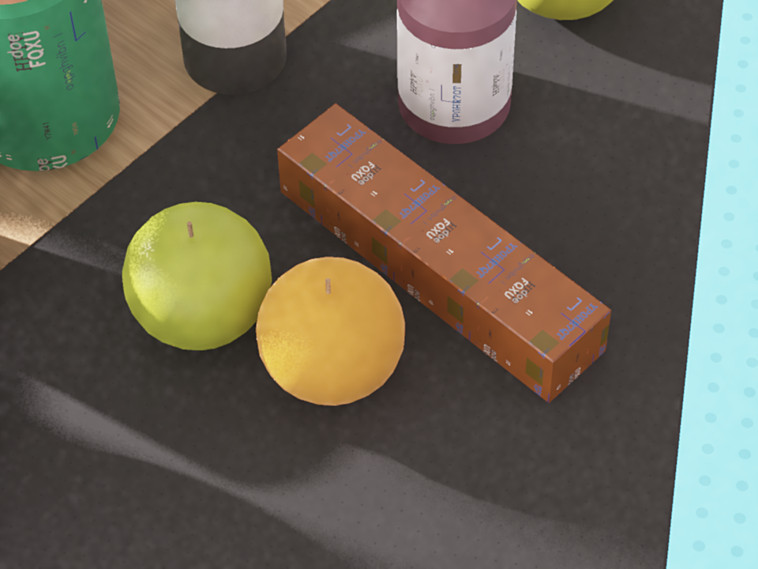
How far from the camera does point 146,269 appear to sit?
1.031 m

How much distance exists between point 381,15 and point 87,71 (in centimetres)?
19.9

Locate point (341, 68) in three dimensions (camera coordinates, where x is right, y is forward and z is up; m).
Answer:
(-0.022, 1.188, 0.125)

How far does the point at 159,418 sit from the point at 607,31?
0.360 metres

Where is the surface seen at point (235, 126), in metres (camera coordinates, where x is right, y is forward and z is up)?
(-0.081, 1.164, 0.090)

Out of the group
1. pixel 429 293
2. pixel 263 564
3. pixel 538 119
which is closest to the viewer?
pixel 263 564

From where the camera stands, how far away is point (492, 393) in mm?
1059

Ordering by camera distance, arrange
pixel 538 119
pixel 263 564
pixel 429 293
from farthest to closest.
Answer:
pixel 538 119
pixel 429 293
pixel 263 564

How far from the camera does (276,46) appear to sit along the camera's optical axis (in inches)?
45.84

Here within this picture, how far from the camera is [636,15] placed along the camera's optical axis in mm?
1208

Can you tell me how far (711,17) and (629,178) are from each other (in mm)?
131

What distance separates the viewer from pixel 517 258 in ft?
3.476

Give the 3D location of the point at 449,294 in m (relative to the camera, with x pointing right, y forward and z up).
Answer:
(0.036, 1.061, -0.005)

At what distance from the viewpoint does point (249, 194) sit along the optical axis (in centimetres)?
113.5

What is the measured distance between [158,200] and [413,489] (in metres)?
0.230

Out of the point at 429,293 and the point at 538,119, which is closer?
the point at 429,293

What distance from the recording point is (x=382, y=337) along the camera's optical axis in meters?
1.015

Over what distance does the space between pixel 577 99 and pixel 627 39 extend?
5.5 centimetres

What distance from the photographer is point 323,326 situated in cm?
100.5

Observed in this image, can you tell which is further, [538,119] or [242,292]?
[538,119]

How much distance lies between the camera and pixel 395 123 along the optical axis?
116.3 cm

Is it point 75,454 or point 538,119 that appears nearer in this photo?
point 75,454

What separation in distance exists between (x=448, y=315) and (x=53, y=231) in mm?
224
